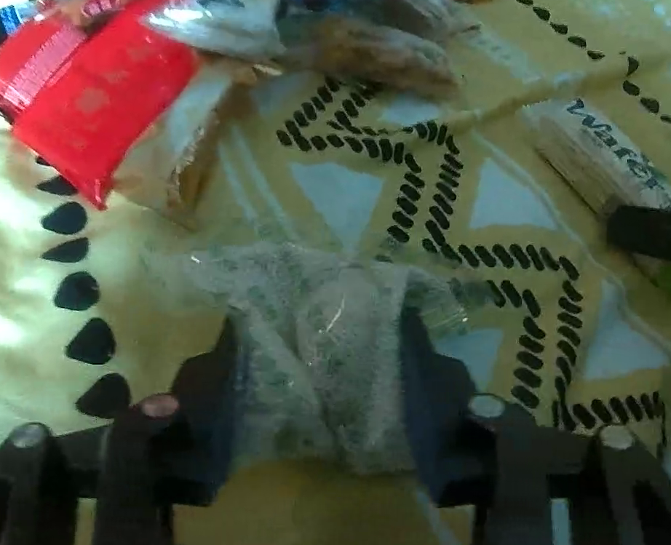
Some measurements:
From the camera, how far is the spot at [221, 137]?
around 0.167m
What's the as-the-crow-flies distance from the spot at [221, 137] to the spot at [391, 321]?
around 0.102m
distance from camera to the spot at [238, 379]?
around 0.095m
Judge whether the spot at [238, 498] lies more than 0.2m away from the camera. (Y/N)
N
Is it more than 0.06m from the camera to the spot at [57, 386]? (Y/N)
Y
